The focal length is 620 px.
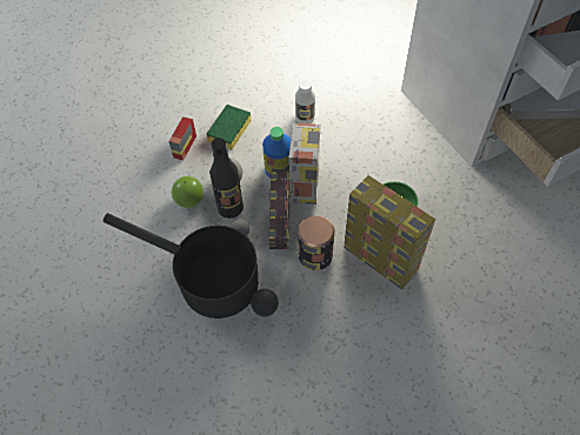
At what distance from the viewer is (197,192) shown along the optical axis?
53.84 inches

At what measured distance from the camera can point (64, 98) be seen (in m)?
1.604

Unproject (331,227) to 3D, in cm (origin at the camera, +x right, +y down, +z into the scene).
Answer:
(8.3, 2.0, 124.7)

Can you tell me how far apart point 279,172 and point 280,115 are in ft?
0.683

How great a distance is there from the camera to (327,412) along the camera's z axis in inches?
45.68

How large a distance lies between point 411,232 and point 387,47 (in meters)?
0.736

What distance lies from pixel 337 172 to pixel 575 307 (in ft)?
1.893

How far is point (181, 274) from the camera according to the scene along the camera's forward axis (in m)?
1.294

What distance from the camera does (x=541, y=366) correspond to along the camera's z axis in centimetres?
120.1

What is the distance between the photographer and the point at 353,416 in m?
1.155

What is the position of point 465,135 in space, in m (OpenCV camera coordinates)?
(0.398, -0.186, 1.419)

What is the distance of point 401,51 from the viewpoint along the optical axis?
1665mm

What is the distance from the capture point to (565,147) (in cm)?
133.3

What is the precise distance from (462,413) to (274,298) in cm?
41.1

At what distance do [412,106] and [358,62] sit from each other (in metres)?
0.202

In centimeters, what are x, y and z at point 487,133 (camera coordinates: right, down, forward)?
(43.0, -18.3, 136.1)

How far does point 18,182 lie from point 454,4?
1.065 m

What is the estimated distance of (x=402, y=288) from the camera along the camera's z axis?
4.235 ft
